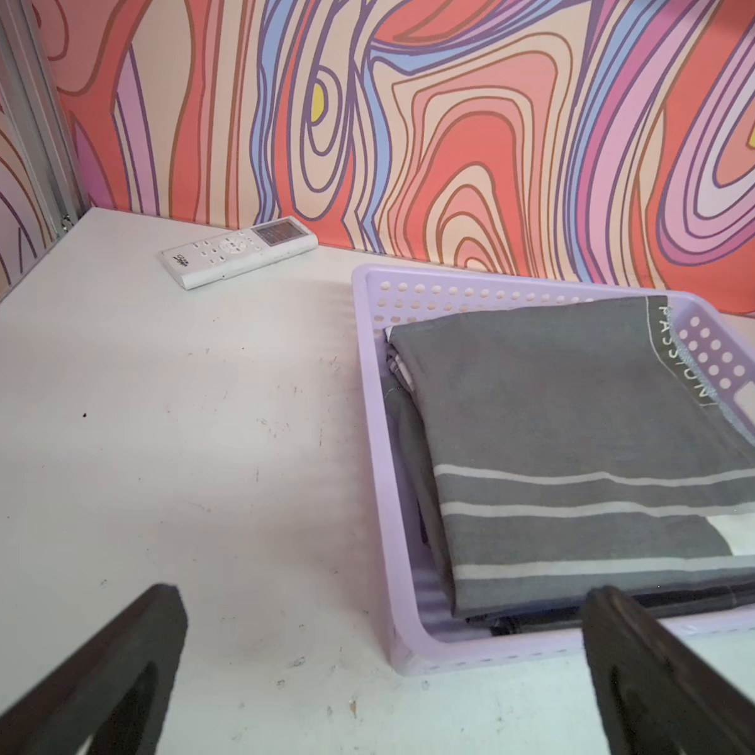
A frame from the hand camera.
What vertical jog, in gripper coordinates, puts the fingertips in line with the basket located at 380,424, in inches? 1.7 inches down
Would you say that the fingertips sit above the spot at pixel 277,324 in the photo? no
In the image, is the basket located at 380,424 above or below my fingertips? above
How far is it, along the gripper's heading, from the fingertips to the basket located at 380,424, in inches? 5.3 inches
